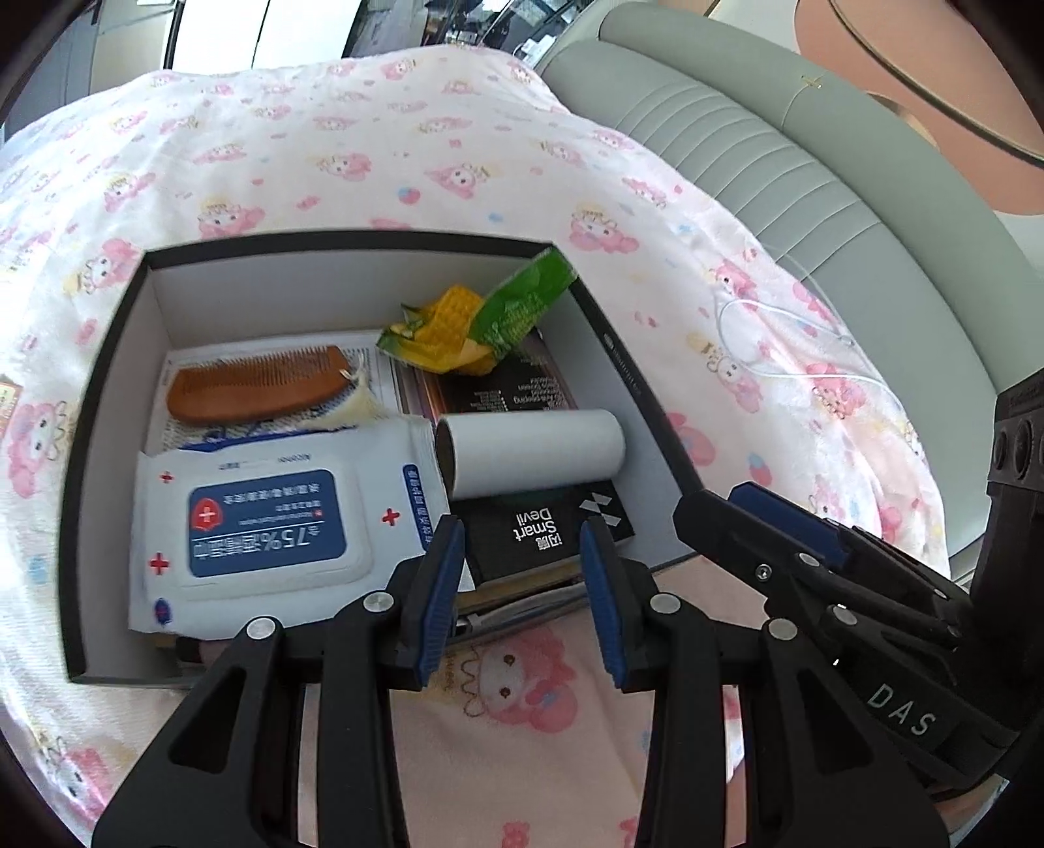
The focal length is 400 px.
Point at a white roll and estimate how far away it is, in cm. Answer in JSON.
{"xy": [532, 454], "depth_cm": 20.5}
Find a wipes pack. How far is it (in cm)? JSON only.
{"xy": [261, 522], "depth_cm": 14.2}
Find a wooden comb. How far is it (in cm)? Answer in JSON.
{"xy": [258, 385], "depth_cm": 20.3}
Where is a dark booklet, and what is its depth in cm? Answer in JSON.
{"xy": [549, 535], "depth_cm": 21.8}
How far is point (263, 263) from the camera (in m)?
0.200
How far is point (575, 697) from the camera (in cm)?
20.4
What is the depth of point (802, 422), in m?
0.355
